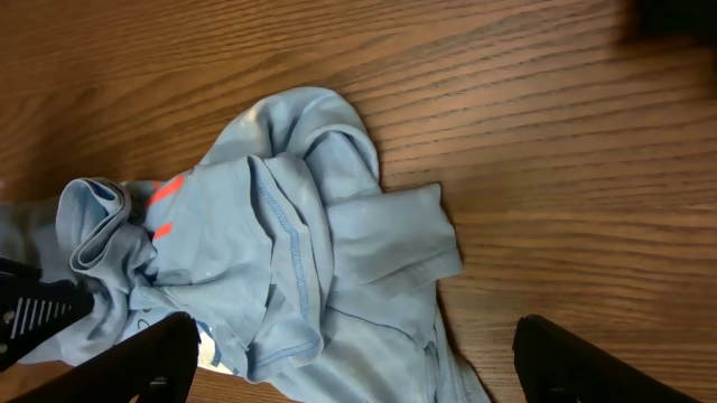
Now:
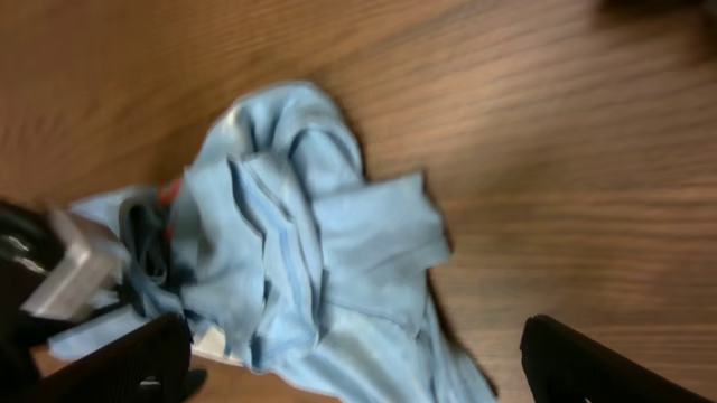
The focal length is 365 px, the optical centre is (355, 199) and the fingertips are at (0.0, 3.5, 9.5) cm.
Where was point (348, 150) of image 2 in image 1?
[368, 157]
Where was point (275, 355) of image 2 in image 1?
[270, 363]
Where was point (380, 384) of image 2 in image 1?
[381, 397]
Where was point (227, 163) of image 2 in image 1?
[247, 161]
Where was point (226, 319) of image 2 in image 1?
[220, 324]
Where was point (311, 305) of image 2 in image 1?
[319, 312]
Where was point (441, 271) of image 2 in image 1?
[449, 283]
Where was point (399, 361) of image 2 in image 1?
[403, 373]
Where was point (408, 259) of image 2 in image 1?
[420, 269]
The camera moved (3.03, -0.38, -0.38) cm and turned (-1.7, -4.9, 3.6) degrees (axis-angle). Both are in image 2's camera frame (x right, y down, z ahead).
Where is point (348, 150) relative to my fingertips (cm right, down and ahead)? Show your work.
Same point in image 1: (368, 157)
Lens distortion: small
Without the rotation = (368, 157) rotated by (1.7, 4.9, -3.6) degrees = (396, 144)
Parallax in x = 396 − 348 = 48 px
Pixels from centre = 396 − 355 = 41 px
Depth = (focal length × move right − pixels from centre × move ahead) / parallax = (365 × 3.03 − 41 × (-0.38)) / 48 = (1105.95 − (-15.58)) / 48 = 1121.53 / 48 = 23.4 cm
Right of the camera = (x − centre x) × depth / focal length = (348 − 355) × 23.4 / 365 = -0.4 cm
Down from the camera = (y − centre y) × depth / focal length = (150 − 199) × 23.4 / 365 = -3.1 cm
From the fingertips = (right, down, depth) − fingertips = (-0.4, -3.1, 23.4) − (0.0, 3.5, 9.5) = (-0.4, -6.6, 13.9) cm
Between the fingers? no
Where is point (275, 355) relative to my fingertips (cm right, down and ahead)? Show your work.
Same point in image 1: (270, 363)
Lens distortion: small
Without the rotation = (270, 363) rotated by (1.7, 4.9, -3.6) degrees = (313, 352)
Parallax in x = 313 − 275 = 38 px
Pixels from centre = 313 − 355 = -42 px
Depth = (focal length × move right − pixels from centre × move ahead) / parallax = (365 × 3.03 − (-42) × (-0.38)) / 38 = (1105.95 − 15.96) / 38 = 1089.99 / 38 = 28.7 cm
Right of the camera = (x − centre x) × depth / focal length = (275 − 355) × 28.7 / 365 = -6.3 cm
Down from the camera = (y − centre y) × depth / focal length = (355 − 199) × 28.7 / 365 = 12.3 cm
From the fingertips = (right, down, depth) − fingertips = (-6.3, 12.3, 28.7) − (0.0, 3.5, 9.5) = (-6.3, 8.8, 19.2) cm
Between the fingers? no
